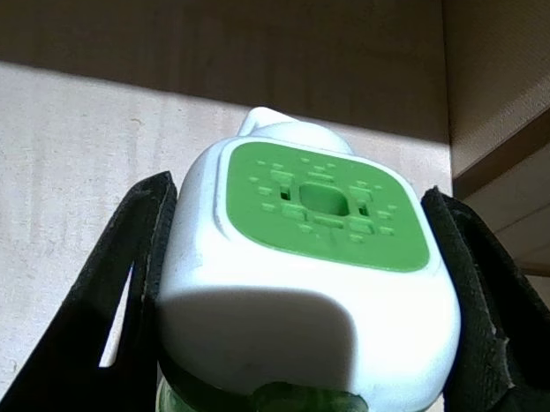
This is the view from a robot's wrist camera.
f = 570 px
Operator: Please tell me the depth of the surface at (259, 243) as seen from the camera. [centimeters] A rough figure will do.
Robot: Roughly 8 cm
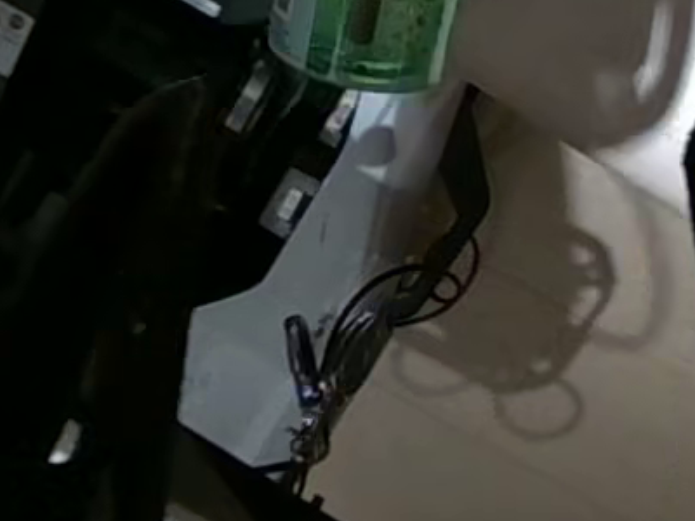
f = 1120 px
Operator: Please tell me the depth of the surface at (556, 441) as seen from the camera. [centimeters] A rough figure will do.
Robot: Roughly 135 cm
